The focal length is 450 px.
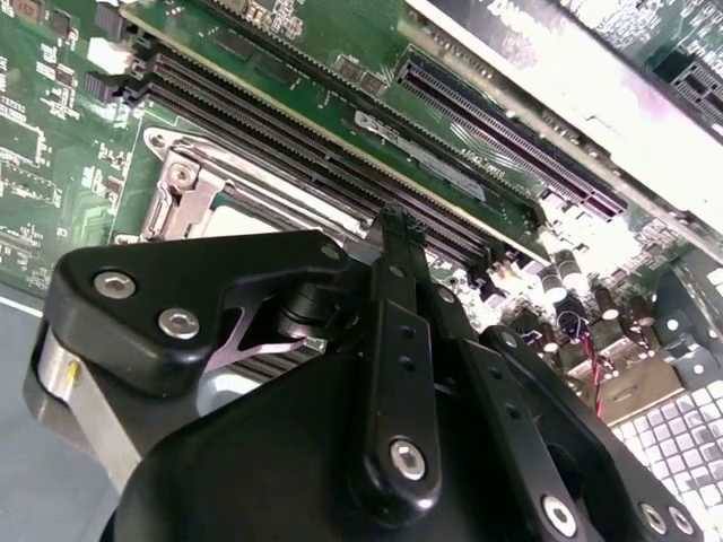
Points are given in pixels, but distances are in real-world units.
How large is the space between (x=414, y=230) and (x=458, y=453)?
0.087 meters

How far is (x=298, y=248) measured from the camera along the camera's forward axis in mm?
107

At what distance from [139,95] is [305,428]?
117mm

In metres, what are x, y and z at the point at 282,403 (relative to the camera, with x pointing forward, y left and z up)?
(0.071, 0.012, -0.021)

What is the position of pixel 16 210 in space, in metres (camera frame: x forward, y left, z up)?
(0.183, 0.142, 0.024)

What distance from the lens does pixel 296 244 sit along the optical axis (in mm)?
109

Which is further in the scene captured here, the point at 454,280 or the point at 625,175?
the point at 454,280

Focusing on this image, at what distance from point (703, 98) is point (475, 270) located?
0.284 feet

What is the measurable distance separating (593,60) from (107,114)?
0.492 ft

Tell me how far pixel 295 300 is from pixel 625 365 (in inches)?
6.30

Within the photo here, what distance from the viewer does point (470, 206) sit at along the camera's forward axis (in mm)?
132

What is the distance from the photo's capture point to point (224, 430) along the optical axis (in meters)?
0.062

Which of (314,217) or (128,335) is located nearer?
(128,335)

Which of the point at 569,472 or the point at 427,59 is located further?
the point at 427,59

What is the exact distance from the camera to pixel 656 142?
72 mm

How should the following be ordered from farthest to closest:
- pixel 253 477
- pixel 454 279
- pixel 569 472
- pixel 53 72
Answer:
1. pixel 454 279
2. pixel 53 72
3. pixel 569 472
4. pixel 253 477

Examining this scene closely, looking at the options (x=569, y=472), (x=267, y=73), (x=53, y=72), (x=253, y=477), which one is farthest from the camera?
(x=53, y=72)

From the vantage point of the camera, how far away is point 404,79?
12.6 centimetres

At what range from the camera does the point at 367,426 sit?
0.213 feet

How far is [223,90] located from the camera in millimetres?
139

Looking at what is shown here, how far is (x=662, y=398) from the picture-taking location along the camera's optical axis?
0.173 metres

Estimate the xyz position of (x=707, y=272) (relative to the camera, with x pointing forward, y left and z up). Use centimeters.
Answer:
(16.0, -12.6, -0.1)

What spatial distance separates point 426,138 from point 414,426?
102 mm
